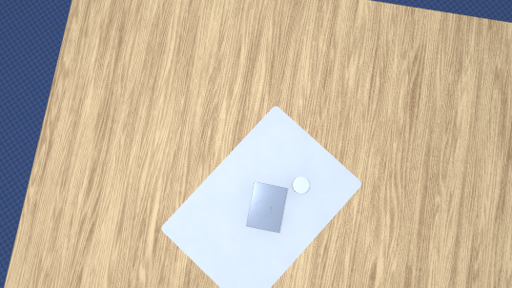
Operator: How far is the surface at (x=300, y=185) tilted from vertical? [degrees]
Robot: ~90 degrees
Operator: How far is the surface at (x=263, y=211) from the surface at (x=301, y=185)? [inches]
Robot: ~4 in
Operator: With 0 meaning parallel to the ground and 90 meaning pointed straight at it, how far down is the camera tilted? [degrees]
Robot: ~84 degrees
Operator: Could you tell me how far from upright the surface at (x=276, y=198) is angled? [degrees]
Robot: ~90 degrees
